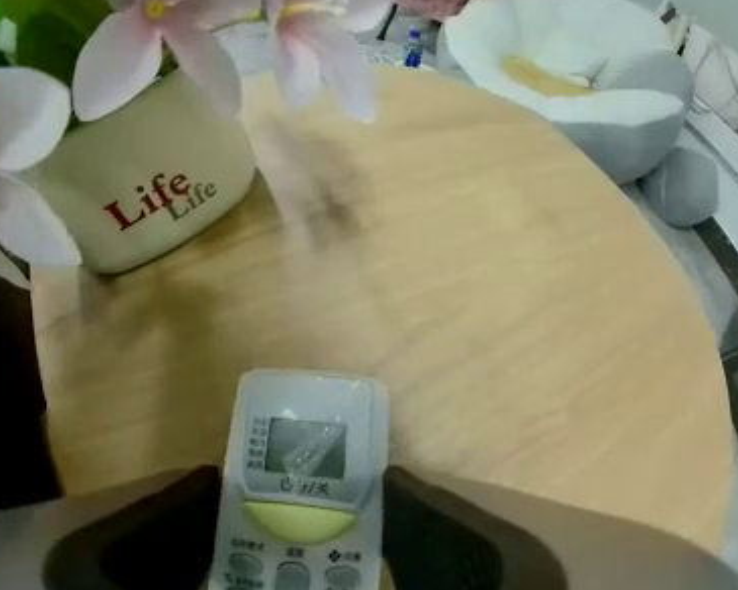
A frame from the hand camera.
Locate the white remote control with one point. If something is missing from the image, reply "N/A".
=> (298, 455)
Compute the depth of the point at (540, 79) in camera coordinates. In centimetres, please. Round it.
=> 99cm.
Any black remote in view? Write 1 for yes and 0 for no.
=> 0
